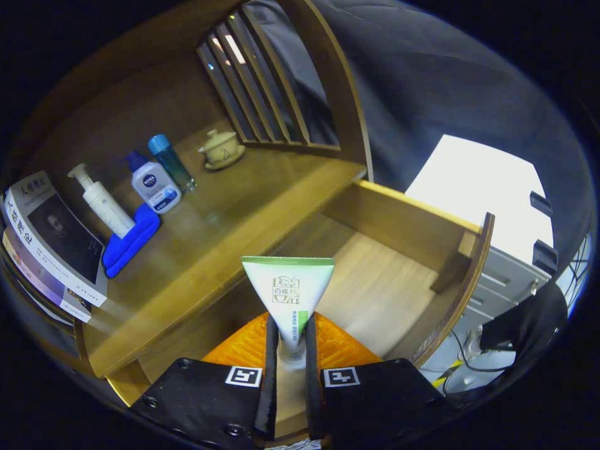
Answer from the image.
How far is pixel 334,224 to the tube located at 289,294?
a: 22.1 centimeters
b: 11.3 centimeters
a
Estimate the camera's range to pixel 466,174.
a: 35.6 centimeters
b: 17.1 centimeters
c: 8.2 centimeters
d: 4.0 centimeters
a
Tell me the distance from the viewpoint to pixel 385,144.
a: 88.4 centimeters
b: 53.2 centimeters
a
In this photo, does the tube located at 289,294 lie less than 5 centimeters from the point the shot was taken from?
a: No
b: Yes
a
